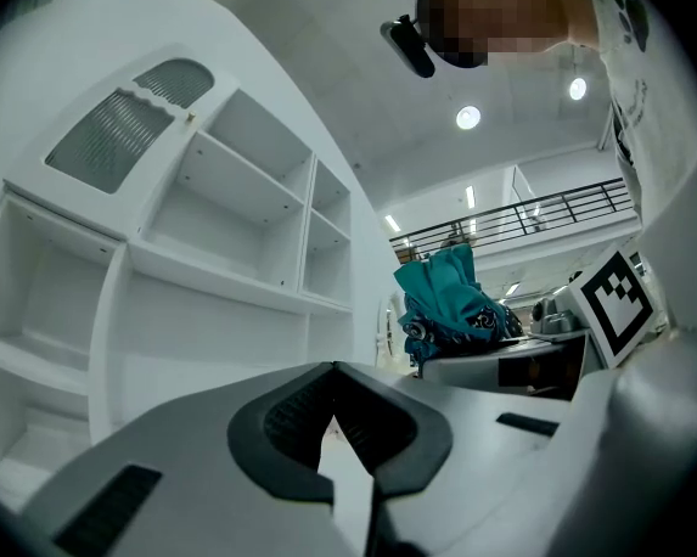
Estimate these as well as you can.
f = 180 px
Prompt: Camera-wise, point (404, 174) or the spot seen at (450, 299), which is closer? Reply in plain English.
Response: That would be the spot seen at (450, 299).

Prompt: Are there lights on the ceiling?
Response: Yes, there are lights shining on the ceiling.

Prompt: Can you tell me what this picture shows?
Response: A gripper with black jaws points into a bright white room with empty white shelves on the left, a teal cloth draped over something in the middle, a black-and-white square marker on the right, and a railed upper level behind.

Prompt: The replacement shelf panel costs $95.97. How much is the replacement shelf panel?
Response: $95.97

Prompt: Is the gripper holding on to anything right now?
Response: No, the gripper's jaws don't appear to be holding anything.

